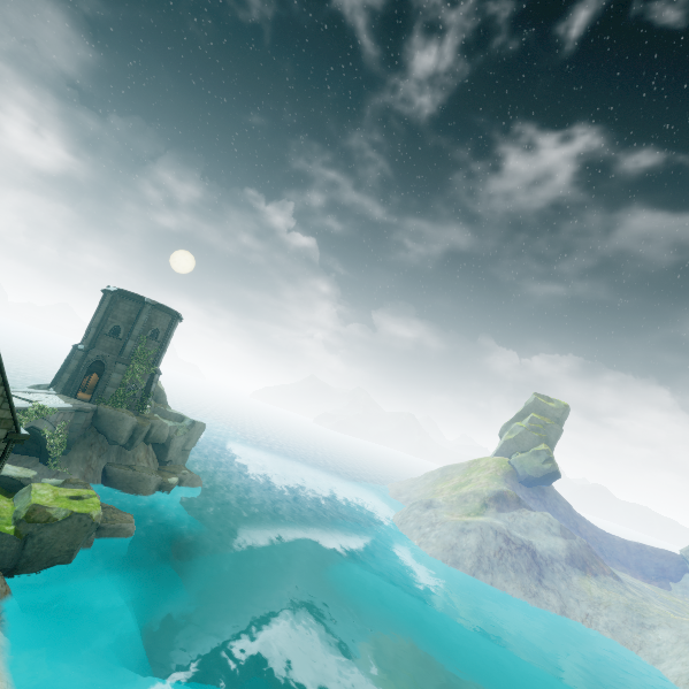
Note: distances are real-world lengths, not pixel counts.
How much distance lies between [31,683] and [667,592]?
6381cm

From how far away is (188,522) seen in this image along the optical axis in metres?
35.2

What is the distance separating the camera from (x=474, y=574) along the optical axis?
35.6 m

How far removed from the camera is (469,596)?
110 ft

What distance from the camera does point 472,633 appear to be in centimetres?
2931

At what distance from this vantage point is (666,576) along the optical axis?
1961 inches

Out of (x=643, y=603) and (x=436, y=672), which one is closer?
(x=436, y=672)

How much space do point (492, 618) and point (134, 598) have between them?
27067mm

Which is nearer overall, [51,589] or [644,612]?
[51,589]

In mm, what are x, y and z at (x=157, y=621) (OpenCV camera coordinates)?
(-11248, 16646, 22323)

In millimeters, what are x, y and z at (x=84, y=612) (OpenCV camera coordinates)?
(-11373, 11740, 16260)

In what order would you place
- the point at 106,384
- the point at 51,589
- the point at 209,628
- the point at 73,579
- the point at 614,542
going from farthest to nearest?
the point at 614,542 → the point at 106,384 → the point at 209,628 → the point at 73,579 → the point at 51,589

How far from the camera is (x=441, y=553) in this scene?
37.8m

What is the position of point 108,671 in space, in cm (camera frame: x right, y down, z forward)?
(-868, 1203, 1372)

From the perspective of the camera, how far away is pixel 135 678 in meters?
13.8

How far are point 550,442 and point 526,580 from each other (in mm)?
35796

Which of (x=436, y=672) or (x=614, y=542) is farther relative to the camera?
(x=614, y=542)

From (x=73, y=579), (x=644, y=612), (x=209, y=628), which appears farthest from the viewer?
(x=644, y=612)

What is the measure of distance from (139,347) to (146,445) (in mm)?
8773

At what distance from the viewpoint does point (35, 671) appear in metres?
11.9

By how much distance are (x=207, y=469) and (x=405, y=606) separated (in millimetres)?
56948

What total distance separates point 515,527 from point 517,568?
697 centimetres

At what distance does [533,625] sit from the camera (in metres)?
30.8
